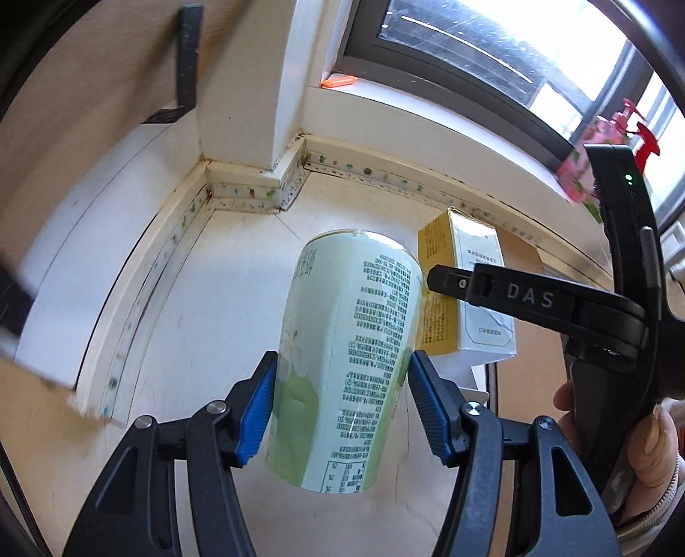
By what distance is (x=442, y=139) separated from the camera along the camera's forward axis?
0.944ft

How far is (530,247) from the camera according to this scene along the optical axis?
13.02 inches

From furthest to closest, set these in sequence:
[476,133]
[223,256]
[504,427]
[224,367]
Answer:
[476,133] > [223,256] > [224,367] > [504,427]

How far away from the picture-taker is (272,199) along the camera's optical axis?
0.255 metres

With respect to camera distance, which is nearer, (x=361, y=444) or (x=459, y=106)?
(x=361, y=444)

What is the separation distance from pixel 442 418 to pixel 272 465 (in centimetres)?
7.0

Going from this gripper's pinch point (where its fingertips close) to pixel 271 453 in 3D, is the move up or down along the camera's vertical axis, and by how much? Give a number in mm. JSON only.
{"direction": "down", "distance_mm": 32}

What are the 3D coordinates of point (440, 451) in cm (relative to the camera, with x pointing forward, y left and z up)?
(6.6, -3.1, -4.9)

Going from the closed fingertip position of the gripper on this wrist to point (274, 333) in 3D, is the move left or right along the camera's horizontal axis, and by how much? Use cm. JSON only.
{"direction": "left", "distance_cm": 4.9}

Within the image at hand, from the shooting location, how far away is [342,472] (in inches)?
3.21

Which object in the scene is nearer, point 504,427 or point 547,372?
point 504,427

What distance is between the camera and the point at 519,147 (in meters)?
0.342

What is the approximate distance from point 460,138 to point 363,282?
308 millimetres

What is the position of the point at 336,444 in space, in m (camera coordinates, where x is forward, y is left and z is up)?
(0.083, 0.002, -0.055)

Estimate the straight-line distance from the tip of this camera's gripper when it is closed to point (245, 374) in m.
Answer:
0.082

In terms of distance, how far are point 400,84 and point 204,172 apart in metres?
0.308

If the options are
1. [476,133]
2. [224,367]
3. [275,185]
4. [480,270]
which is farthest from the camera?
[476,133]

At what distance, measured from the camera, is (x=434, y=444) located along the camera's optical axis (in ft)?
0.235

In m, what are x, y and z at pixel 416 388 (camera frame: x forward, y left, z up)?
(0.099, -0.031, -0.039)

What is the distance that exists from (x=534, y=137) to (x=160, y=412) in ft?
2.083

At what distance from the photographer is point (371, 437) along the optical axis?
0.089 meters

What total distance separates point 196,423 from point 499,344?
159mm

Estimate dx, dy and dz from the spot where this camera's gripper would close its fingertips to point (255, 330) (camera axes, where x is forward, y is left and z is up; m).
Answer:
(0.059, 0.063, 0.006)

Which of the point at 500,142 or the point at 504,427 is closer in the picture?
the point at 504,427

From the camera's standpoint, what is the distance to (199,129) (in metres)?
0.208

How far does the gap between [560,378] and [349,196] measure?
13.16 inches

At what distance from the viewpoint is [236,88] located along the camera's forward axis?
0.173 meters
